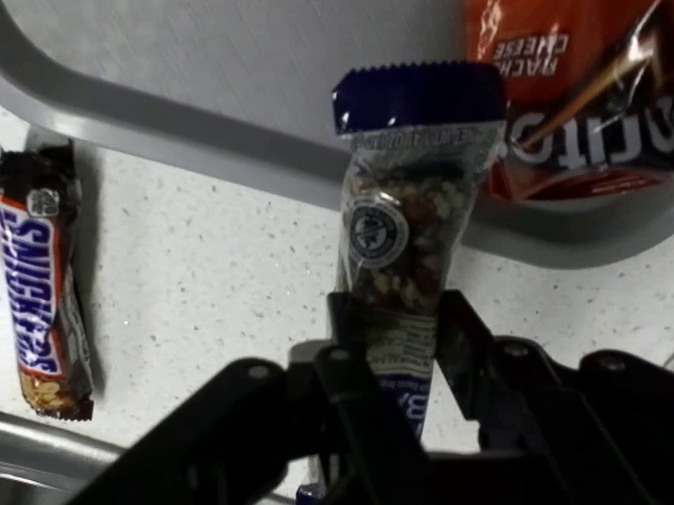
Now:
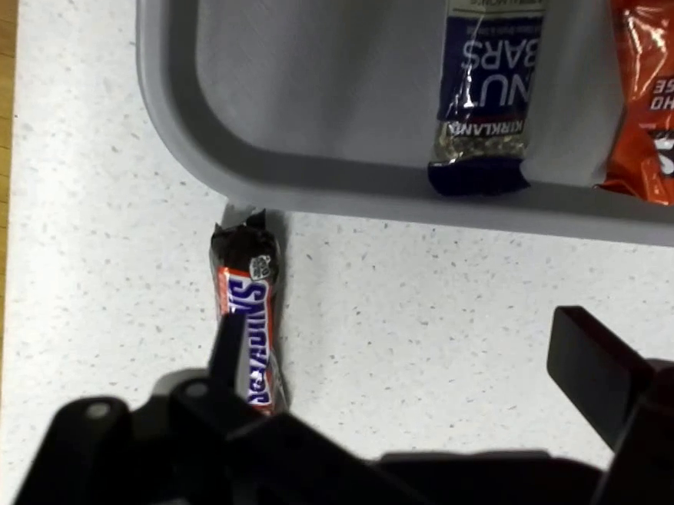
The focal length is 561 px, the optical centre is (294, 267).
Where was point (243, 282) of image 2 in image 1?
[17, 216]
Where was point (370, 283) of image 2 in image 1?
[196, 255]
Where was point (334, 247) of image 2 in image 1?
[154, 205]
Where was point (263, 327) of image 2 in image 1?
[47, 277]
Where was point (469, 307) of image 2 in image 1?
[311, 304]
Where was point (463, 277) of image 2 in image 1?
[304, 266]
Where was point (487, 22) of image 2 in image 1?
out of view
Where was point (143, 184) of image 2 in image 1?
out of view
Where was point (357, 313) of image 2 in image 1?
[182, 290]
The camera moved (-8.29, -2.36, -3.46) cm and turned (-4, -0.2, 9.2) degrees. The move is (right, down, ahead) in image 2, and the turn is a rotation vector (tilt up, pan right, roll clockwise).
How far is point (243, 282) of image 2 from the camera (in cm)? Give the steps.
Match in image 1: (17, 216)
Lens distortion: small
Corrected for the turn = (17, 216) rotated by (4, 0.2, -9.2) degrees = (10, 222)
Shift in x = 10 - 243 = -233 px
Pixels from centre = 10 - 294 = -284 px
Depth = (focal length · move right - pixels from centre · move ahead) / shift = (561 · (-8.29) - (-284) · (-3.46)) / (-233) = (-4650.69 - 982.64) / (-233) = -5633.33 / (-233) = 24.2 cm
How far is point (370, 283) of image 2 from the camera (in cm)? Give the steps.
Match in image 1: (196, 255)
Lens distortion: small
Corrected for the turn = (196, 255) rotated by (4, 0.2, -9.2) degrees = (194, 232)
Shift in x = 194 - 370 = -176 px
Pixels from centre = 194 - 294 = -100 px
Depth = (focal length · move right - pixels from centre · move ahead) / shift = (561 · (-8.29) - (-100) · (-3.46)) / (-176) = (-4650.69 - 346) / (-176) = -4996.69 / (-176) = 28.4 cm
